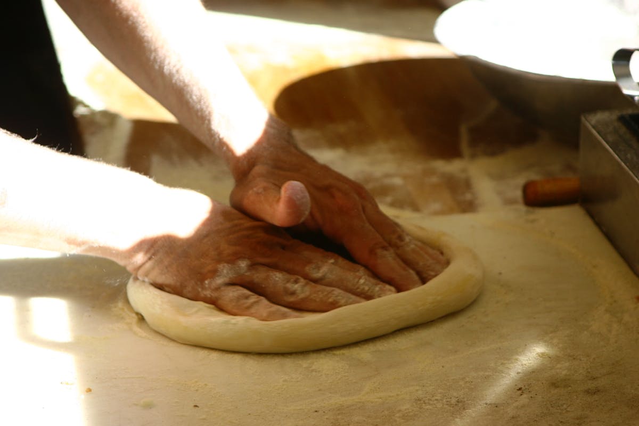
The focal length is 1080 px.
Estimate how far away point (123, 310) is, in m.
0.79
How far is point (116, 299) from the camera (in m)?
0.81
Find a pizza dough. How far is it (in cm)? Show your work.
Location: (316, 324)
Opposite edges: (154, 329), (479, 288)
Span in pixels = sqrt((479 - 154)**2 + (329 - 288)**2) = 328 px
Actual span ~ 22.5 cm
Distance from the camera = focal length * actual span / span in pixels = 1080 * 22.5 / 328 = 74.1 cm
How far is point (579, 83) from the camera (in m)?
0.94
